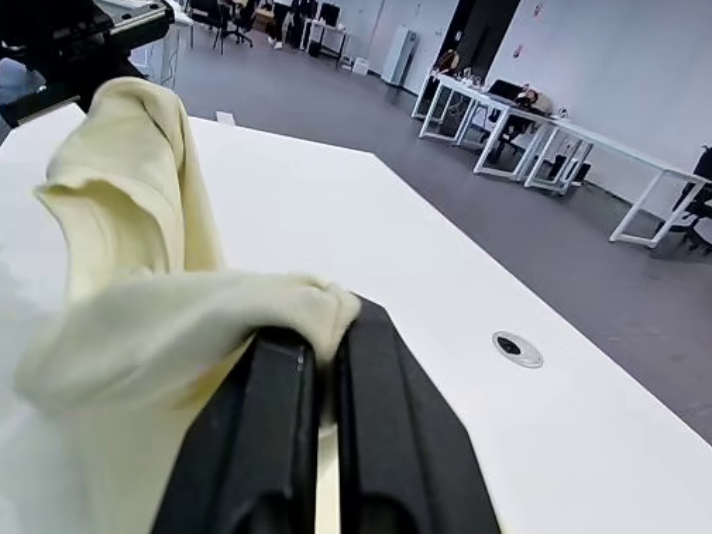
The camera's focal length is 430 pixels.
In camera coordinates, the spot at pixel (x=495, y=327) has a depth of 478 millimeters.
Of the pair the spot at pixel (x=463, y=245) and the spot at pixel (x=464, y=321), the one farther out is the spot at pixel (x=463, y=245).
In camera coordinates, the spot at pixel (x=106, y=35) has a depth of 269 millimeters.
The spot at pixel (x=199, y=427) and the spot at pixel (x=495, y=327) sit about 455 millimeters from each other.
